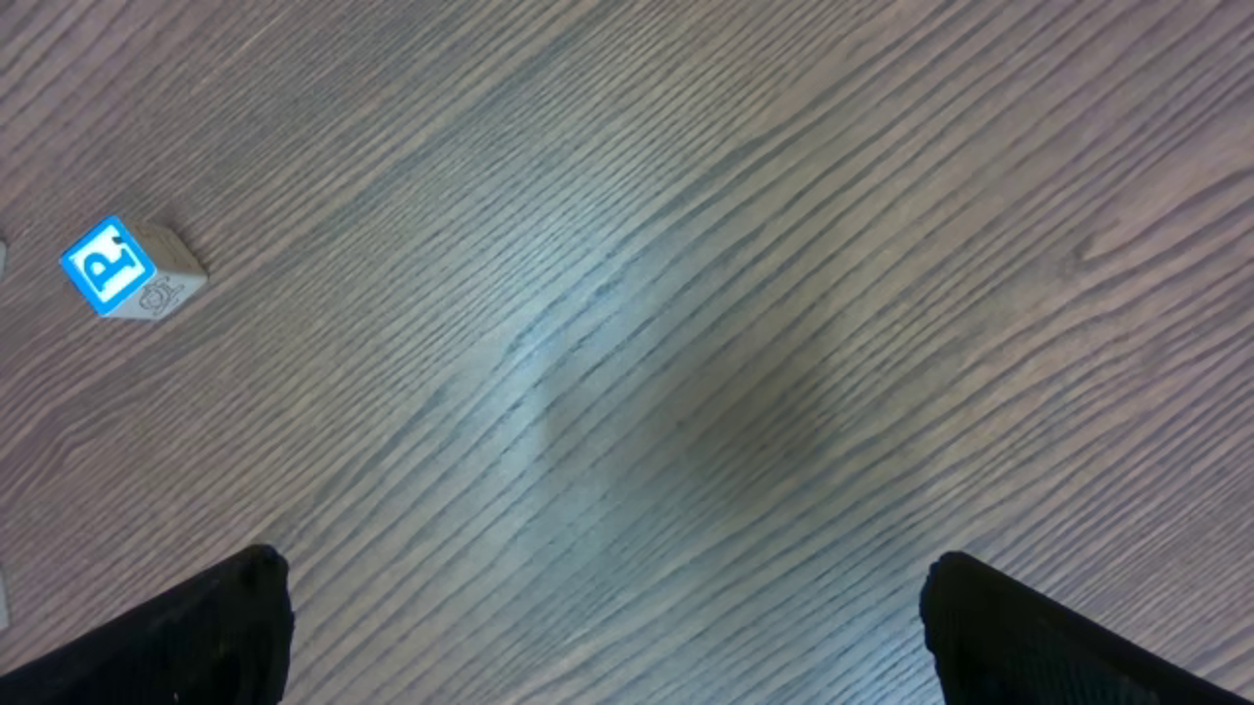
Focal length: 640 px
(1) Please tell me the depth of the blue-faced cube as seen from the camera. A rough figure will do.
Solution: 249 millimetres.
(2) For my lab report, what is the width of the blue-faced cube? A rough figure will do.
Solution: 41 millimetres.
